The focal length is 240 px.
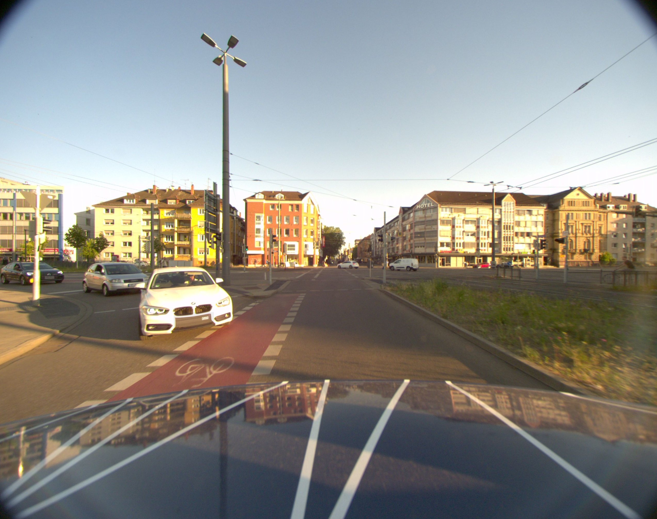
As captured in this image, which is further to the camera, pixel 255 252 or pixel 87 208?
pixel 87 208

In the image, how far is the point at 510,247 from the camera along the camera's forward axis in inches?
2520

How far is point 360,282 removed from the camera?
15460 mm

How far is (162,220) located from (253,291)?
61.6 meters

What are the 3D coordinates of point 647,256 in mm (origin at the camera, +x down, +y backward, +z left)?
(-844, -67320, -90575)

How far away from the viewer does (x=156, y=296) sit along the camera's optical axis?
5276 millimetres

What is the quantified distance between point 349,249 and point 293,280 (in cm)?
5068

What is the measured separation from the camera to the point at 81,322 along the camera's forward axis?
6.90m

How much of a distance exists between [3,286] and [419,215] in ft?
229

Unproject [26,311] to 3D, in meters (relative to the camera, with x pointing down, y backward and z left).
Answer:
(1.82, -8.12, 10.48)

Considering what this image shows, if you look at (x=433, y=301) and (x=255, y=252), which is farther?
(x=255, y=252)

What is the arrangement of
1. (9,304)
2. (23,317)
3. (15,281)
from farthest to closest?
1. (15,281)
2. (9,304)
3. (23,317)

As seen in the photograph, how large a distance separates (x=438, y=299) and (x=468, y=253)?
204 feet

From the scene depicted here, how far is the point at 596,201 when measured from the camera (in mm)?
64998

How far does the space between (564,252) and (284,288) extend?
8377cm

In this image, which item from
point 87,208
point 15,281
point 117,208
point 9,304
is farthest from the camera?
point 87,208

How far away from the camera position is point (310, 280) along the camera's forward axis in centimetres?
1808

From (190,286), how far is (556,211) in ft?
294

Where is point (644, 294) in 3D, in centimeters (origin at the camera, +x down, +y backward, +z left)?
(164, -1110, -1482)

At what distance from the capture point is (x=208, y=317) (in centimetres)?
487

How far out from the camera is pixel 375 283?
15.1 m

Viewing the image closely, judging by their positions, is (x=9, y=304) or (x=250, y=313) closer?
(x=250, y=313)

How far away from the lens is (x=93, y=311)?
823 centimetres
